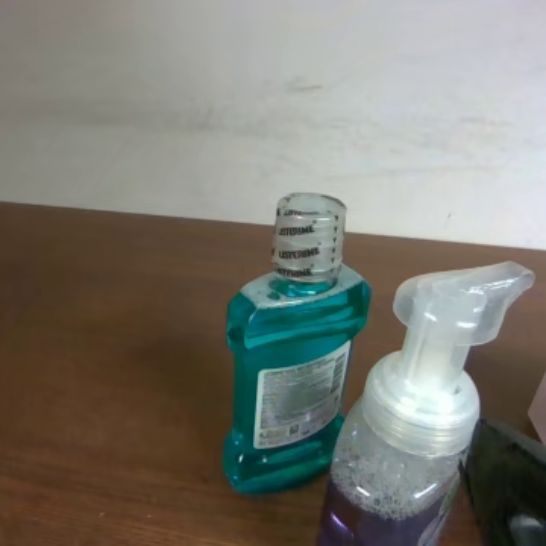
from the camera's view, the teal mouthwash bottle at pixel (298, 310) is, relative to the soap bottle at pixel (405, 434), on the left.
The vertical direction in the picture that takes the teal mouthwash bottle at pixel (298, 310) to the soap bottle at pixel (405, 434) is down.
